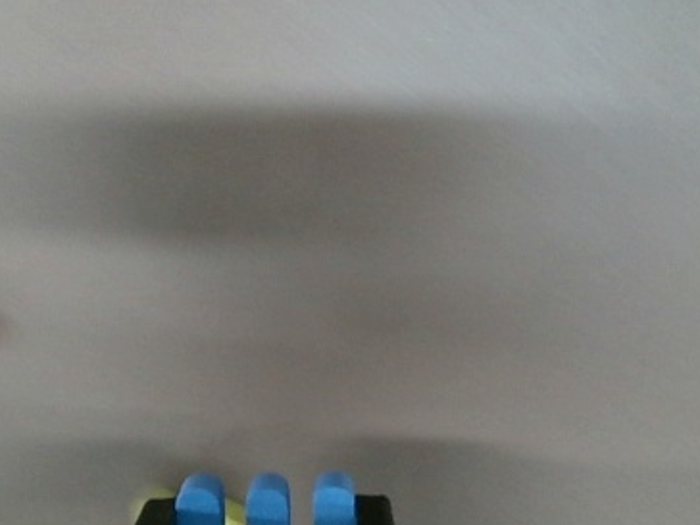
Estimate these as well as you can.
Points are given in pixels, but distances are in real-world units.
The Euclidean distance from the spot at column 279, row 187 to the spot at column 333, row 435 measures 6 cm.
In this image, the depth of the spot at column 85, row 158 is roughly 17 cm.
The distance between the lens and the spot at column 508, row 460 is 18 cm.
Seen from the camera, the spot at column 543, row 37 lies at a depth of 16 cm.
The depth of the spot at column 168, row 314 is 17 cm.
Straight-line distance, the spot at column 145, row 14 to the spot at column 85, row 158: 4 cm.
The estimated depth of the spot at column 145, row 14 from the camera is 16 cm.
In this image, the depth of the spot at column 333, row 435 is roughly 18 cm.
